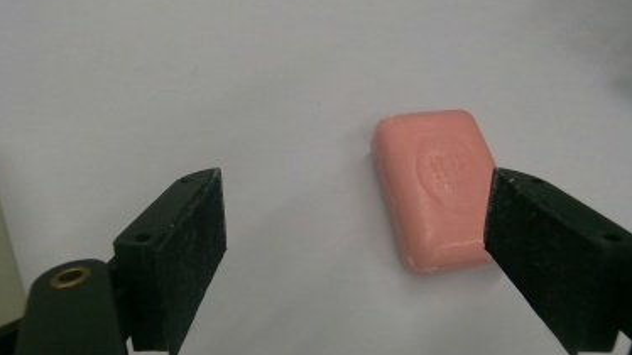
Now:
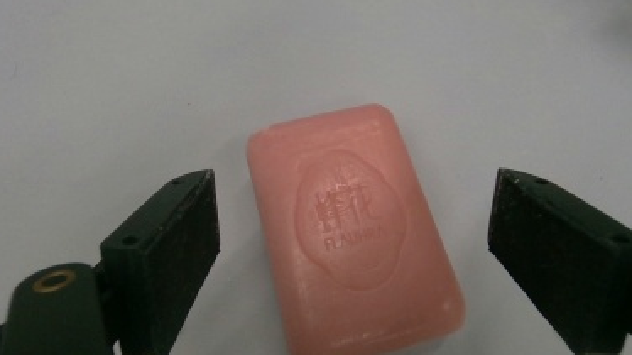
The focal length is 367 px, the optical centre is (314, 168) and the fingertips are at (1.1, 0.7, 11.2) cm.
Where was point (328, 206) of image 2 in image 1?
[438, 164]
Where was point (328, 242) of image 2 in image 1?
[439, 184]
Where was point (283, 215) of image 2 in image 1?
[408, 167]
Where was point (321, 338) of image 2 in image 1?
[439, 240]
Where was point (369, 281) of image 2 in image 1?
[467, 209]
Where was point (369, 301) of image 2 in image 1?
[468, 221]
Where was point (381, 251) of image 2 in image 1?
[473, 193]
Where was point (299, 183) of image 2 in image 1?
[418, 149]
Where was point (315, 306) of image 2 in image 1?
[433, 221]
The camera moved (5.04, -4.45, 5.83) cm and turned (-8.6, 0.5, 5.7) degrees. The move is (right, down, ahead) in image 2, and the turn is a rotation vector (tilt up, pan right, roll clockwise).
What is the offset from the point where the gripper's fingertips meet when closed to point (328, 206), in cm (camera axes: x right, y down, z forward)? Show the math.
Match in image 1: (438, 164)
Lens distortion: small
Without the rotation = (438, 164) rotated by (8.6, -0.5, -5.7) degrees = (433, 96)
Parallax in y = 96 - 206 = -110 px
Pixels from centre = 96 - 168 = -72 px
Depth = (focal length * move down - pixels from centre * move ahead) / parallax = (367 * (-4.45) - (-72) * 5.83) / (-110) = (-1633.15 - (-419.76)) / (-110) = -1213.39 / (-110) = 11.0 cm
Right of the camera = (x - centre x) * depth / focal length = (328 - 314) * 11.0 / 367 = 0.4 cm
Down from the camera = (y - centre y) * depth / focal length = (206 - 168) * 11.0 / 367 = 1.1 cm
From the fingertips = (right, down, depth) - fingertips = (0.4, 1.1, 11.0) - (1.1, 0.7, 11.2) = (-0.7, 0.4, -0.2) cm
Between the fingers? yes
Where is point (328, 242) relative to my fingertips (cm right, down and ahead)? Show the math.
Match in image 1: (439, 184)
Lens distortion: small
Without the rotation = (439, 184) rotated by (8.6, -0.5, -5.7) degrees = (435, 116)
Parallax in y = 116 - 242 = -126 px
Pixels from centre = 116 - 168 = -52 px
Depth = (focal length * move down - pixels from centre * move ahead) / parallax = (367 * (-4.45) - (-52) * 5.83) / (-126) = (-1633.15 - (-303.16)) / (-126) = -1329.99 / (-126) = 10.6 cm
Right of the camera = (x - centre x) * depth / focal length = (328 - 314) * 10.6 / 367 = 0.4 cm
Down from the camera = (y - centre y) * depth / focal length = (242 - 168) * 10.6 / 367 = 2.1 cm
From the fingertips = (right, down, depth) - fingertips = (0.4, 2.1, 10.6) - (1.1, 0.7, 11.2) = (-0.7, 1.4, -0.6) cm
Between the fingers? maybe
